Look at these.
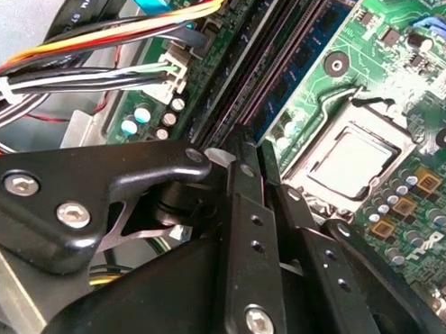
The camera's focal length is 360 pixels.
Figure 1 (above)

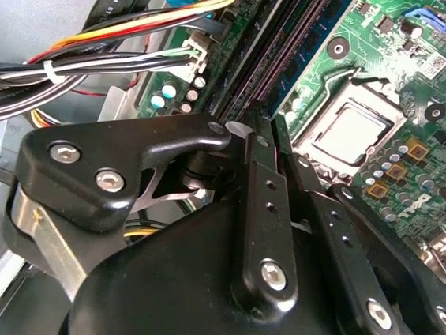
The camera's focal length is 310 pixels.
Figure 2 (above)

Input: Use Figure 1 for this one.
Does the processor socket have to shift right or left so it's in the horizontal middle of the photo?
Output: left
